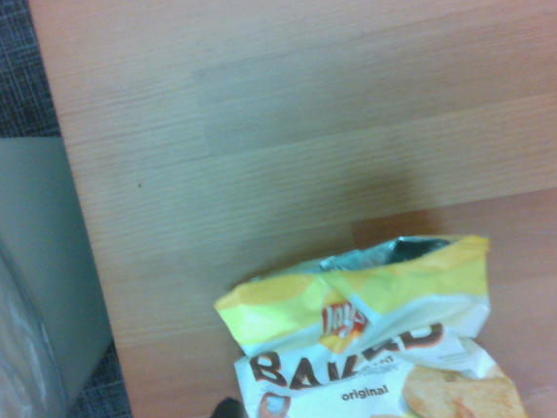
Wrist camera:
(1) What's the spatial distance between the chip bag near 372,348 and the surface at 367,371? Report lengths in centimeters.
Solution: 1.3 cm
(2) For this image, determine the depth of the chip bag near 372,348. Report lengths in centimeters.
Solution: 25.4 cm
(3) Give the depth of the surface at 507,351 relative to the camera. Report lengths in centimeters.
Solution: 27.5 cm
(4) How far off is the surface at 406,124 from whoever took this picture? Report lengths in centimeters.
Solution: 25.9 cm
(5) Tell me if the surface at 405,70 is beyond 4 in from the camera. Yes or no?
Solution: yes
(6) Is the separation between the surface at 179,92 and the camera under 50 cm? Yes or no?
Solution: yes
